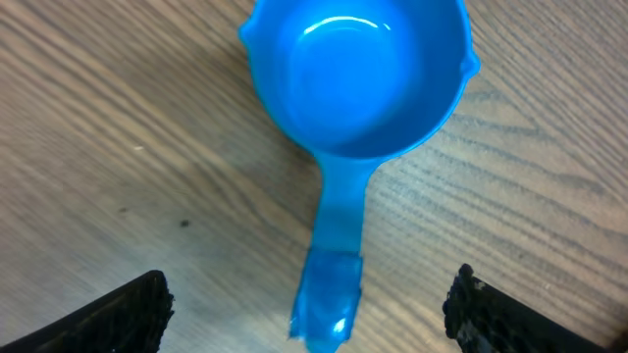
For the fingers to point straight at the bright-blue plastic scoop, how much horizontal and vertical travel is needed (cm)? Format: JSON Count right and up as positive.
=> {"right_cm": 2.7, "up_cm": 5.2}
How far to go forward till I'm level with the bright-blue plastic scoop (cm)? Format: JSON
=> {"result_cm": 10.8}
